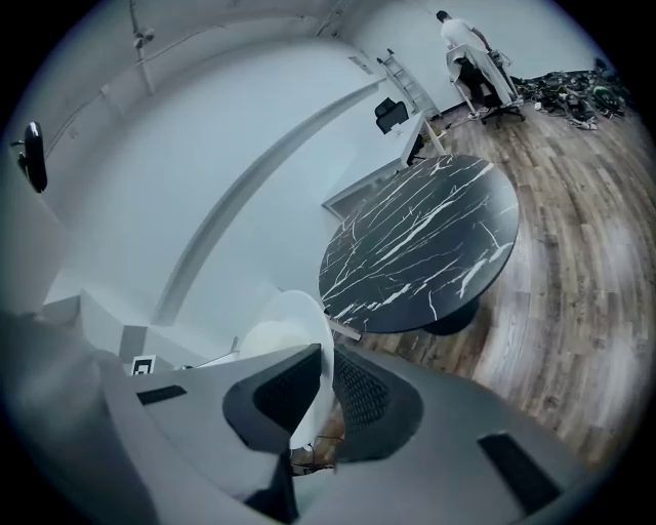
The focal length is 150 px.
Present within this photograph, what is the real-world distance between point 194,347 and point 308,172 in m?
2.03

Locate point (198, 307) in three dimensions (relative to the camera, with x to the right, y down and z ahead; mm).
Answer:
(-1117, 357, 1078)

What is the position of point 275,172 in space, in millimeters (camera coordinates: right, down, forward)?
(-509, -889, 1312)

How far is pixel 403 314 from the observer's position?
31.3 cm

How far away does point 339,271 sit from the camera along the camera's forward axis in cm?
62.1

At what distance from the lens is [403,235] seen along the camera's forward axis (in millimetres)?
448

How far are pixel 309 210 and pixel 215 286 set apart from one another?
1116 mm

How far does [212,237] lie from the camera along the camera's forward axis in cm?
111.1

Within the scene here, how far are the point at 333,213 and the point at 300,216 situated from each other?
379 millimetres

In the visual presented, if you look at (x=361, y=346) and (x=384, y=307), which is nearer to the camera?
(x=384, y=307)

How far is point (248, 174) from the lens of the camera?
1175 mm

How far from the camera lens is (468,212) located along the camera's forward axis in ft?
0.97

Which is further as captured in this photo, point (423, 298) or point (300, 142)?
point (300, 142)

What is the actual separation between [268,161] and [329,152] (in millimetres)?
730

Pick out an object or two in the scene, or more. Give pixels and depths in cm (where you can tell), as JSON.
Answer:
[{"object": "table", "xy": [420, 251], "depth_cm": 36.4}, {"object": "food", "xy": [268, 338]}, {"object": "plate", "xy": [302, 318]}]

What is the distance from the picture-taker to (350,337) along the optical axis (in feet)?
4.24

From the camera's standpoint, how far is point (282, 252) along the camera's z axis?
4.617 feet

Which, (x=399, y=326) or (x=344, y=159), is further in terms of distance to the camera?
(x=344, y=159)
